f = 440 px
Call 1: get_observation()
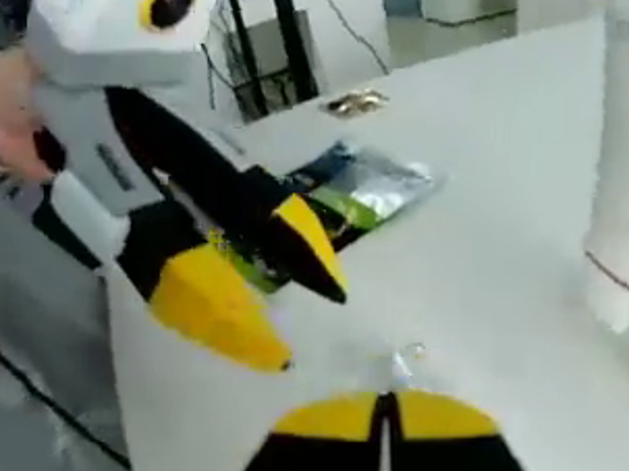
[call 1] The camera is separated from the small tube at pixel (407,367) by 200 mm.
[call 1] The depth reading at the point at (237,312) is 137 mm.
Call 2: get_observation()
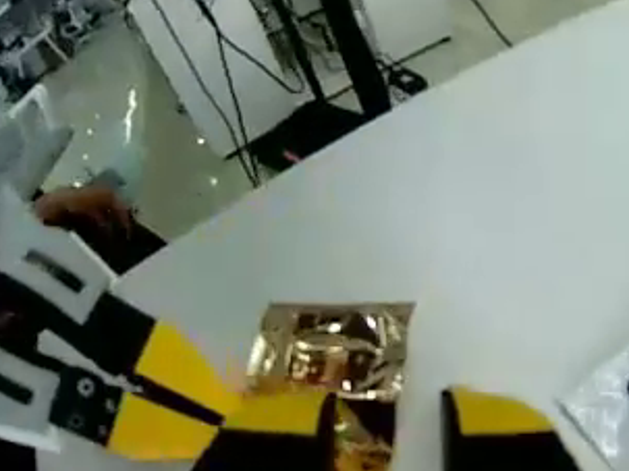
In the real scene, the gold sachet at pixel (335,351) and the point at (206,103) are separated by 1612 mm, point to point.
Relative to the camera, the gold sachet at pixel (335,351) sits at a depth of 145 mm.
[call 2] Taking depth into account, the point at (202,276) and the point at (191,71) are 1494 mm apart.
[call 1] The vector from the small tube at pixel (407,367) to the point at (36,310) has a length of 226 mm.
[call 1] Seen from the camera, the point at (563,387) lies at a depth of 167 mm.
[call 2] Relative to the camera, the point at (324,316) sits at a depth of 154 mm.
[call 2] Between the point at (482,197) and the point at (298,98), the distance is 1559 mm.
